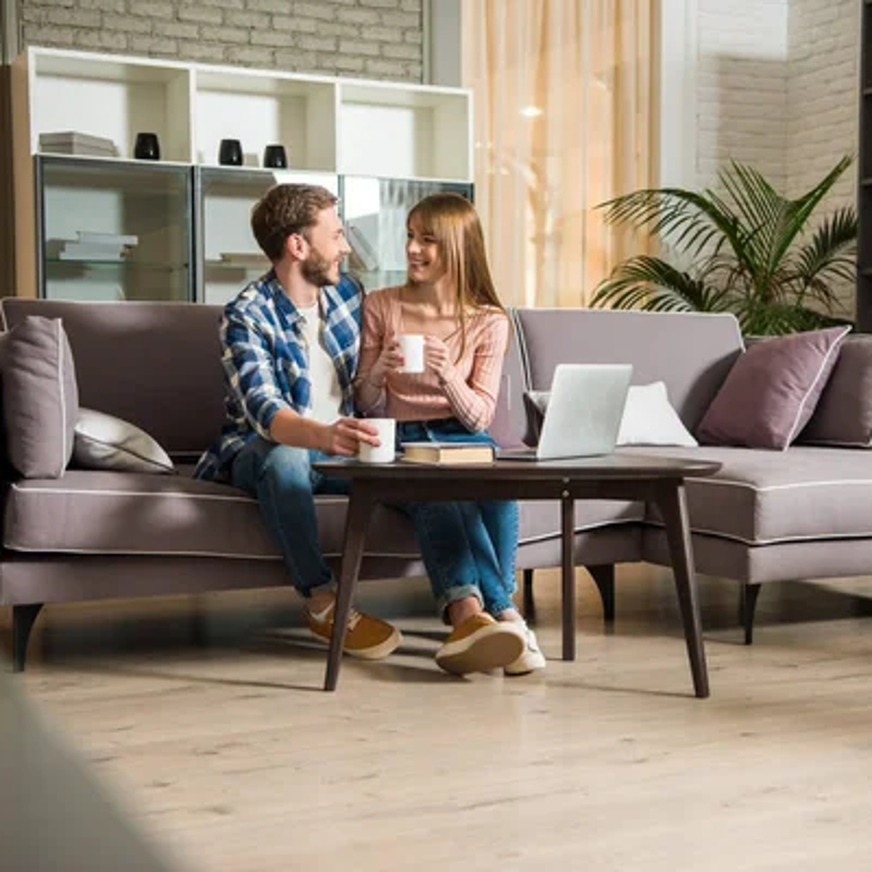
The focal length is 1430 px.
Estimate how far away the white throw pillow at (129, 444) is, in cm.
311.5
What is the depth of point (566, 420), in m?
2.854
